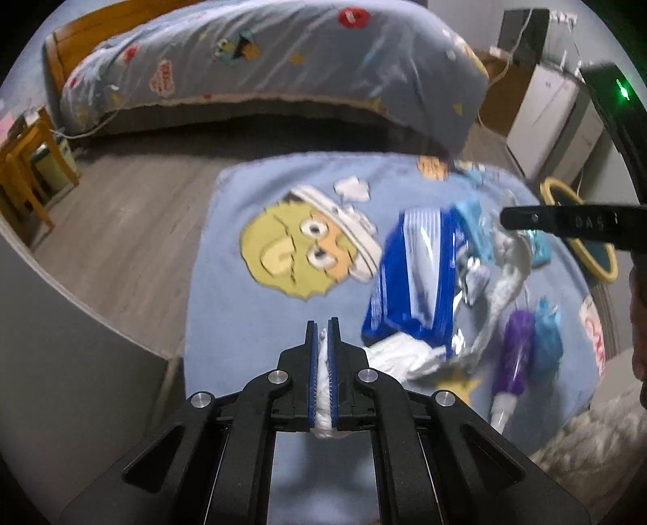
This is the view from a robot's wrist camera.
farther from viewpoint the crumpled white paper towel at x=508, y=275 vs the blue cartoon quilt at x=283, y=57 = the blue cartoon quilt
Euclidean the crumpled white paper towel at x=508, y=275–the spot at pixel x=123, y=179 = 1.076 metres
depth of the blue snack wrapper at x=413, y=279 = 0.196 metres
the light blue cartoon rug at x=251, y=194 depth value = 0.272 metres
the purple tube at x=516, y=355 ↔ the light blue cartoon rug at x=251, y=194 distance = 0.321 metres
